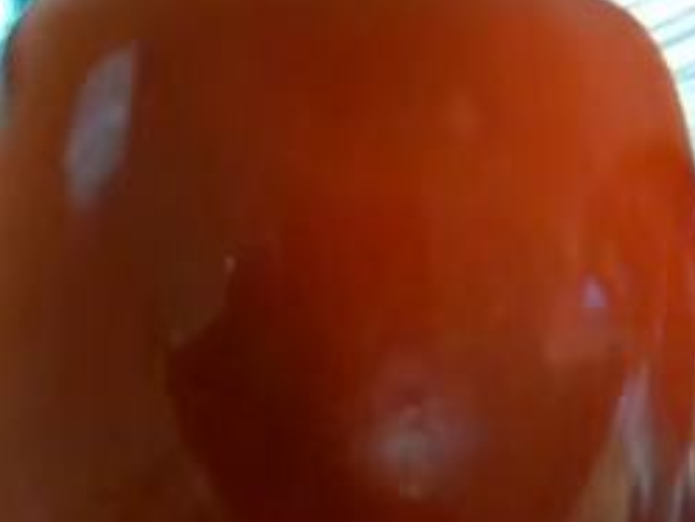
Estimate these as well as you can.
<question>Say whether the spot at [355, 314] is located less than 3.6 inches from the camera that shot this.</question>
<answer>Yes</answer>
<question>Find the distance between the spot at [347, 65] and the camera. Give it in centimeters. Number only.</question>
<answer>6.4</answer>
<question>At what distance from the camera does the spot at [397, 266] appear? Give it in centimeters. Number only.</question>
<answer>6.2</answer>
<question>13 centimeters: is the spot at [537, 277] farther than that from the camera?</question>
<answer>No</answer>
